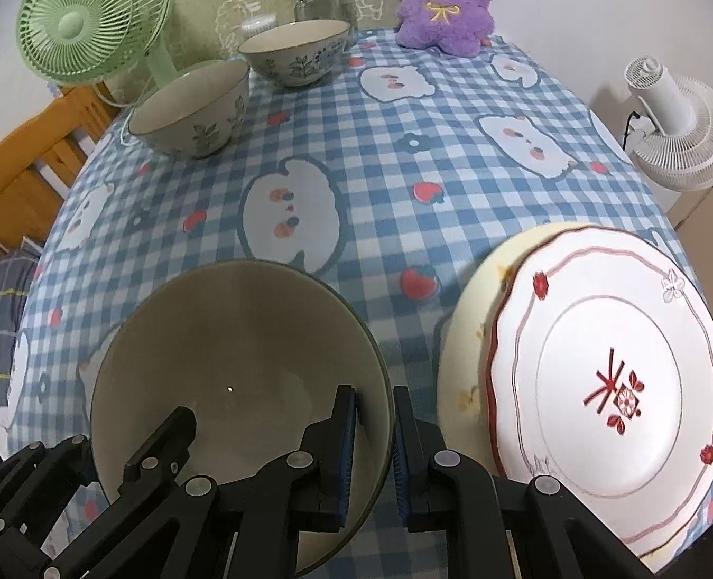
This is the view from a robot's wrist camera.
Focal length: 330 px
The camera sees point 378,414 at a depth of 10.3 cm.
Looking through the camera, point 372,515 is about 13.7 cm away.
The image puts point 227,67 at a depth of 25.6 cm.
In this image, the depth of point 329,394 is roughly 13.5 cm.
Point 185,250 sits 22.7 cm from the camera.
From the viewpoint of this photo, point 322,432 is 9.0 cm away.
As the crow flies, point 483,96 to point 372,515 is 39.4 cm.
